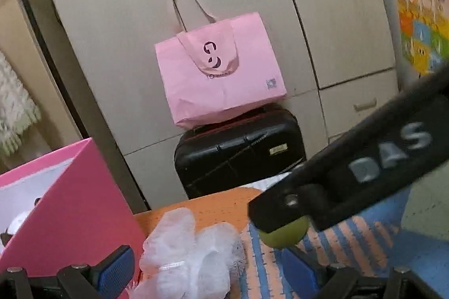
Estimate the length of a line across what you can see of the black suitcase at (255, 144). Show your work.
Physical size: about 34.0 cm
Endpoints: (176, 170), (299, 130)
Size in the image = sqrt((299 - 176)^2 + (170 - 130)^2) = 129 px
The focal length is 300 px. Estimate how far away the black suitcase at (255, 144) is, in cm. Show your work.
Distance from the camera = focal length * physical size / size in the image = 300 * 34.0 / 129 = 79.1 cm
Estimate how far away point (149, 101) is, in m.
0.896
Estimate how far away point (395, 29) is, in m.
0.767
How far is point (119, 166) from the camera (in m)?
1.122
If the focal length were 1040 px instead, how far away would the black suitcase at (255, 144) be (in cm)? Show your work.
Distance from the camera = focal length * physical size / size in the image = 1040 * 34.0 / 129 = 274.1 cm
